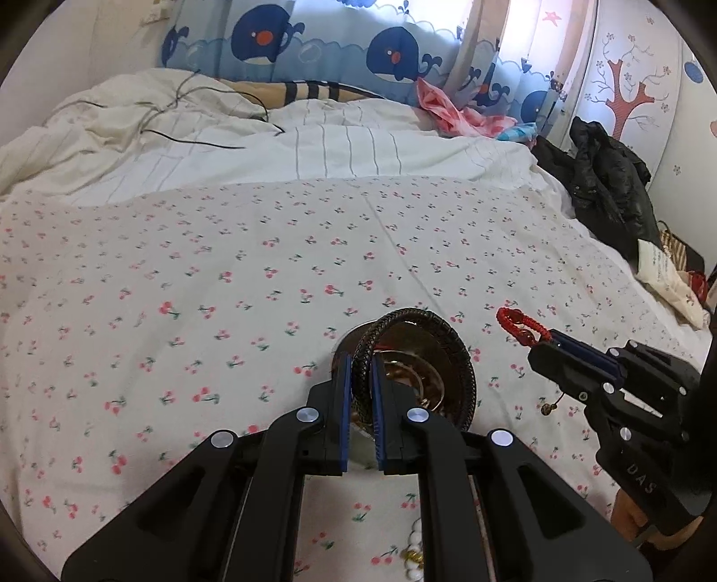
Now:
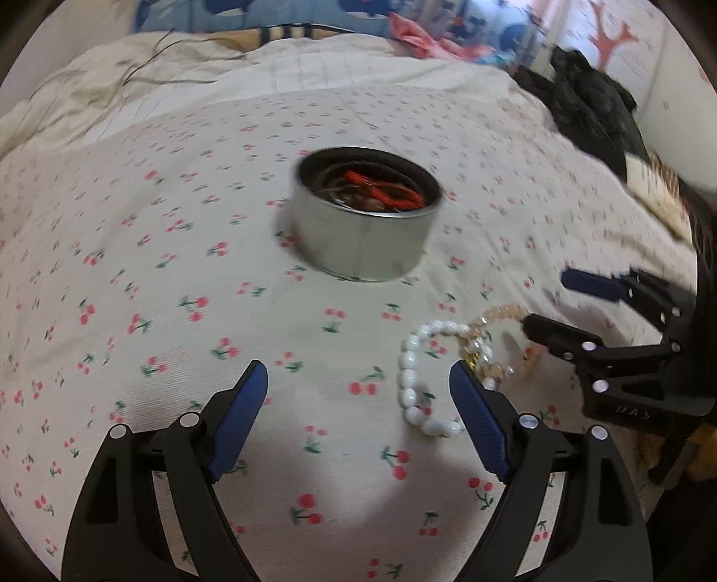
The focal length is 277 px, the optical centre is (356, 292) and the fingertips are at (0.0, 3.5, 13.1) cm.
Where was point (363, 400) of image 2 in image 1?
[381, 567]
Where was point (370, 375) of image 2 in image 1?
[388, 552]
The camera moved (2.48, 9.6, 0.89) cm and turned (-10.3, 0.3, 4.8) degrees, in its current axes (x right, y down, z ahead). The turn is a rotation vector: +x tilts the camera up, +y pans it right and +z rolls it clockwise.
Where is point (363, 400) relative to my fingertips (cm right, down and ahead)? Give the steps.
Match in image 1: (381, 567)
Lens distortion: too large to triangulate
Depth ~ 12.5 cm
Right of the camera ~ 0.3 cm
Down from the camera ~ 5.2 cm
From the fingertips = (right, down, depth) - fingertips = (0.3, 5.2, 12.5) - (0.0, 3.5, 13.1) = (0.3, 1.7, -0.6) cm
Between the fingers? maybe
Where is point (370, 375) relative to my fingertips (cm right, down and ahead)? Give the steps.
Match in image 1: (388, 552)
Lens distortion: too large to triangulate
Depth ~ 13.3 cm
Right of the camera = (x - centre x) * depth / focal length = (370 - 356) * 13.3 / 277 = 0.7 cm
Down from the camera = (y - centre y) * depth / focal length = (375 - 292) * 13.3 / 277 = 4.0 cm
From the fingertips = (right, down, depth) - fingertips = (0.7, 4.0, 13.3) - (0.0, 3.5, 13.1) = (0.7, 0.5, 0.2) cm
Between the fingers? yes
